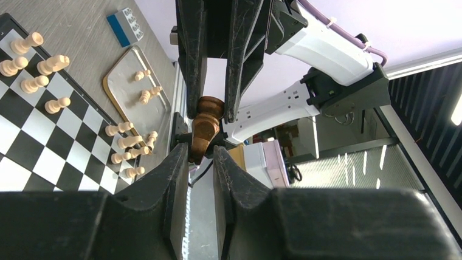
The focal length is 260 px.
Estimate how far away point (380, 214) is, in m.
0.032
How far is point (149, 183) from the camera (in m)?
0.086
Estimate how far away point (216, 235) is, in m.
0.754
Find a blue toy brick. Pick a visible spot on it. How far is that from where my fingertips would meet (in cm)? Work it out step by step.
Where the fingertips would meet: at (198, 148), depth ≈ 14.9 cm
Blue toy brick: at (126, 27), depth ≈ 51.2 cm
Forward = object depth − fingertip depth = 51.2 − 14.9 = 36.3 cm
Right of the fingertips ≈ -14.9 cm
Down from the fingertips ≈ -19.2 cm
Straight-line distance = √(forward² + right² + down²) = √(36.3² + (-14.9)² + (-19.2)²) = 43.7 cm
